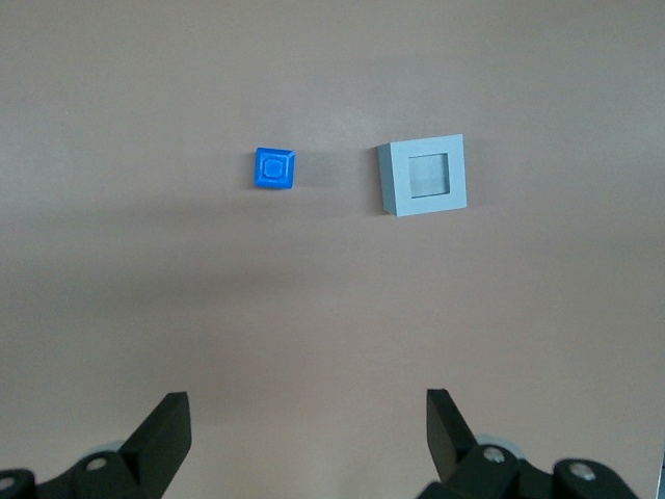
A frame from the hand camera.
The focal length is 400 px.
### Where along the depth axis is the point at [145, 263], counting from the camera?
21.7 inches.

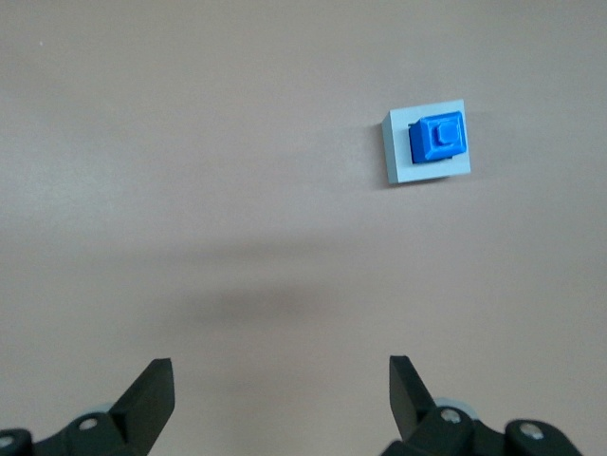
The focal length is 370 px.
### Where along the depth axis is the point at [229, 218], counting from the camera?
21.8 inches.

